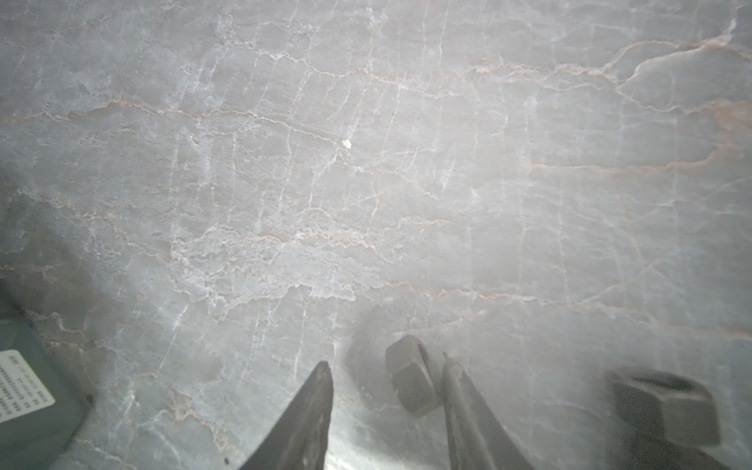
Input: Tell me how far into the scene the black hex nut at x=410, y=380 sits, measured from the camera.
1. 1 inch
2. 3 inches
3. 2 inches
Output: 2. 3 inches
